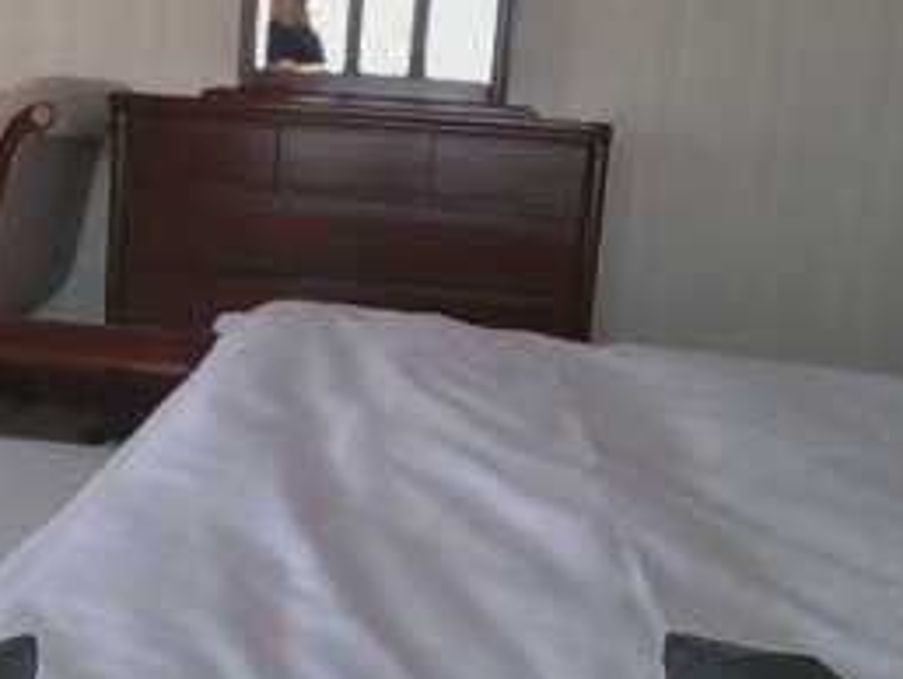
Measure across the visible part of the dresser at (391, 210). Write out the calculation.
Physical size ≈ 114.4 cm
Opposite edges: (112, 204), (599, 216)
Size in the image = sqrt((599 - 112)^2 + (216 - 204)^2) = 487 px
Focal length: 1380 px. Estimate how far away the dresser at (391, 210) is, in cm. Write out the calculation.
Depth = focal length * physical size / size in the image = 1380 * 114.4 / 487 = 324.2 cm
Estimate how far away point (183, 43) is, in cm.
370.5
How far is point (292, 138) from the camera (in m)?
3.228
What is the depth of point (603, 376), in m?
1.479
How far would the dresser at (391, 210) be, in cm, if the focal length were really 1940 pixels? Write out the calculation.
Depth = focal length * physical size / size in the image = 1940 * 114.4 / 487 = 455.7 cm
